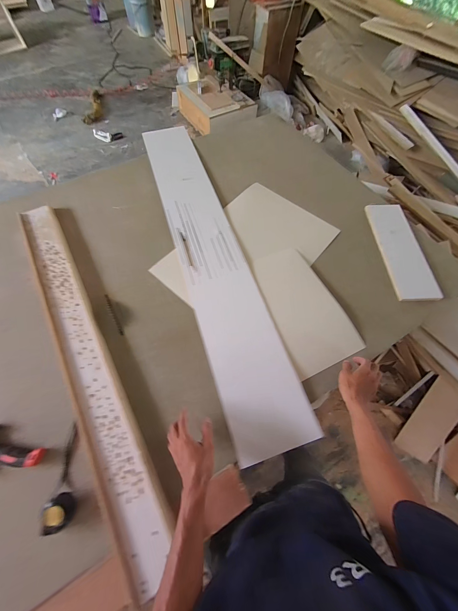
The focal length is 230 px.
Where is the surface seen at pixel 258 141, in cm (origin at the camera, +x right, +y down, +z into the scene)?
(14.9, -83.6, 116.0)

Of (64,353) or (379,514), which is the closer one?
(379,514)

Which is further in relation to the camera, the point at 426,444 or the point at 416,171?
the point at 416,171

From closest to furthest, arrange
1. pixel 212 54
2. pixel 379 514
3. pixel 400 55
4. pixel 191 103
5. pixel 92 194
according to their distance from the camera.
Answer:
pixel 379 514 < pixel 92 194 < pixel 400 55 < pixel 212 54 < pixel 191 103

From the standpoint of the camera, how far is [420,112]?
170.0 centimetres

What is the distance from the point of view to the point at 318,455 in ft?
3.966

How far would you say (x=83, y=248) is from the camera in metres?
0.800

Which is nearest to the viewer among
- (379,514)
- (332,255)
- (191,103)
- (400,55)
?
(379,514)

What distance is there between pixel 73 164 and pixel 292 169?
2006 mm

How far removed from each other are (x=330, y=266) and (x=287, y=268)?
0.506 feet

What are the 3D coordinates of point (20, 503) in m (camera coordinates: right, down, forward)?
(-0.457, 0.434, 0.499)

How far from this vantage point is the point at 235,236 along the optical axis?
0.820 meters

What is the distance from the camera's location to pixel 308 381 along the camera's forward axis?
621mm

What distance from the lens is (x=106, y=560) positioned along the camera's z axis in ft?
1.489

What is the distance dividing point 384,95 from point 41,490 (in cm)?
279.9

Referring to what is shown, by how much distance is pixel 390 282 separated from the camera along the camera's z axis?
761 mm

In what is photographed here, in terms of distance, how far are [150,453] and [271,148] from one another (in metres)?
1.284

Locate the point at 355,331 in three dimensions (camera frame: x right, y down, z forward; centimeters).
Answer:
(36.7, 7.7, 66.3)

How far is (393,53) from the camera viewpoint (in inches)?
63.83

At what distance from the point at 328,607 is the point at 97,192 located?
1.189 meters

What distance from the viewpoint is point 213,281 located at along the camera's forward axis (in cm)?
74.3

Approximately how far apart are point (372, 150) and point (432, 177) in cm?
54.8

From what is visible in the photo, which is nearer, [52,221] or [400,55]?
[52,221]
